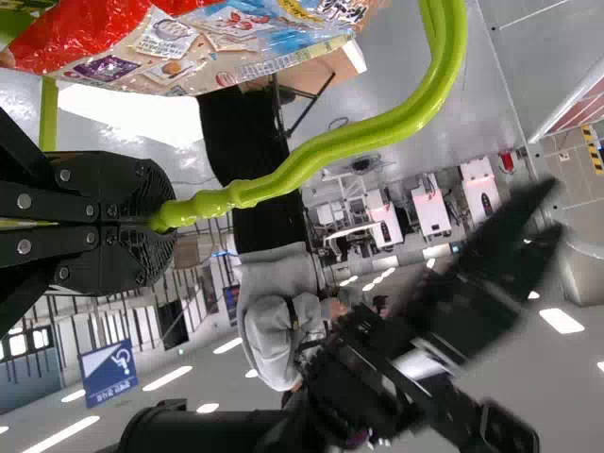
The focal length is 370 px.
1. Give me the depth of pixel (x=286, y=341). (in feet) Number only.
4.7
2. Tell me the distance from the camera to pixel (x=292, y=324). (in feet) Number only.
4.8
3. In this photo, does pixel (x=254, y=338) lie less than 3 ft from the point the shot was taken from? (yes/no)
no
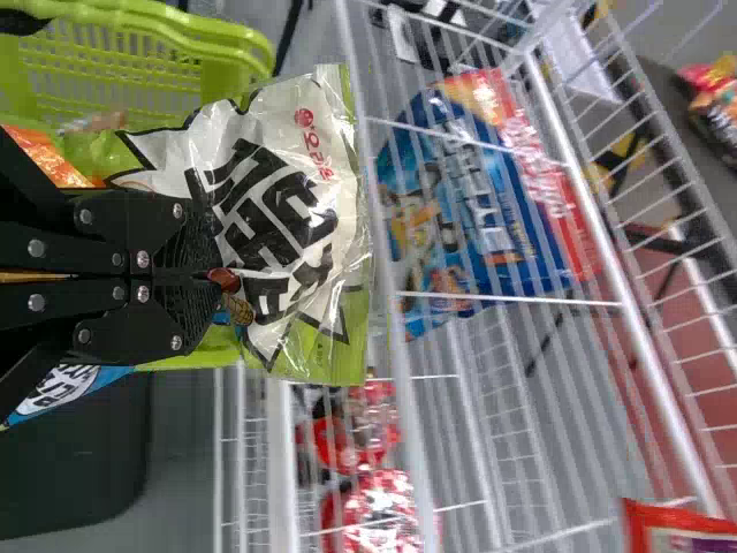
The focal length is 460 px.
4. Give me the depth of pixel (x=169, y=521). (in feet) Number only.
3.2
5. Tell me the distance from the camera to pixel (x=153, y=327). (in feet) Number only.
0.4
6. In this photo, does pixel (x=88, y=498) lie less than 3 ft from the point the shot was taken from? (yes/no)
yes
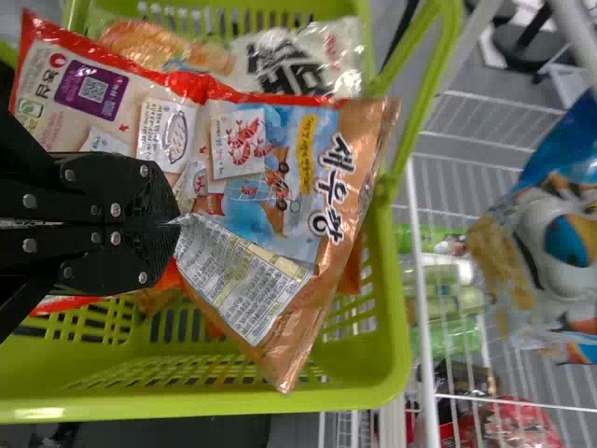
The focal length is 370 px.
7. Give me the depth of pixel (x=82, y=427). (in feet) Number only.
1.9
8. Tell me the distance from the camera to pixel (x=86, y=184). (in feet) Number only.
0.4
9. In this photo, does pixel (x=506, y=207) lie less than 1.9 ft from the point the shot was taken from? (yes/no)
yes
